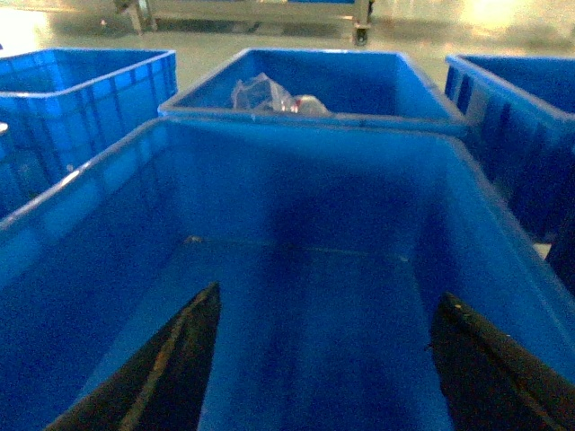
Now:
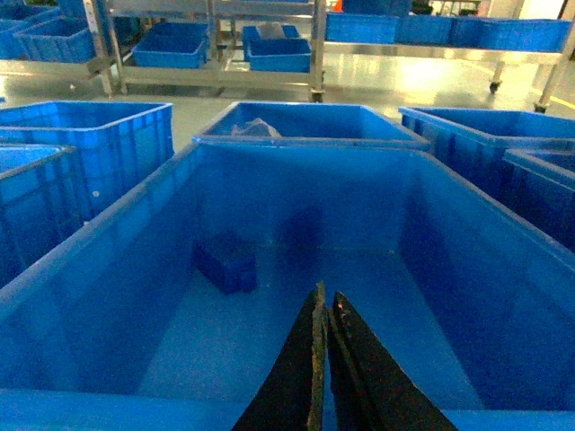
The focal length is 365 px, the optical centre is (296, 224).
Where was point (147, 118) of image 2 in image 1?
[138, 73]
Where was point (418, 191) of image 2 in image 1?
[440, 195]
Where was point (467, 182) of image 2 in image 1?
[503, 210]
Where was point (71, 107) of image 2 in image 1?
[69, 55]
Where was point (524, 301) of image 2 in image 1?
out of view
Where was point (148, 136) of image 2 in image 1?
[141, 93]
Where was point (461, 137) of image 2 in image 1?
[518, 109]
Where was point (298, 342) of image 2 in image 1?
on the gripper
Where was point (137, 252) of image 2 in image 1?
[16, 304]
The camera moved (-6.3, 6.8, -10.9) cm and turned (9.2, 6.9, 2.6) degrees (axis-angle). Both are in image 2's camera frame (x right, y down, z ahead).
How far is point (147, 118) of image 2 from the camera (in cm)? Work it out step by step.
Match in image 1: (138, 73)
Lens distortion: small
Corrected for the turn = (138, 73) rotated by (-9.2, -6.9, -2.6) degrees = (87, 139)
Shift in x = 87 - 147 = -60 px
Pixels from centre = 87 - 296 = -209 px
Depth = (focal length * move right - pixels from centre * move ahead) / shift = (365 * (-6.3) - (-209) * (-10.9)) / (-60) = (-2299.5 - 2278.1) / (-60) = -4577.6 / (-60) = 76.3 cm
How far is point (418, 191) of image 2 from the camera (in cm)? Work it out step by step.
Match in image 1: (440, 195)
Lens distortion: small
Corrected for the turn = (440, 195) rotated by (-9.2, -6.9, -2.6) degrees = (391, 248)
Shift in y = 248 - 191 = 57 px
Pixels from centre = 248 - 224 = 24 px
Depth = (focal length * move down - pixels from centre * move ahead) / shift = (365 * 6.8 - 24 * (-10.9)) / 57 = (2482 - (-261.6)) / 57 = 2743.6 / 57 = 48.1 cm
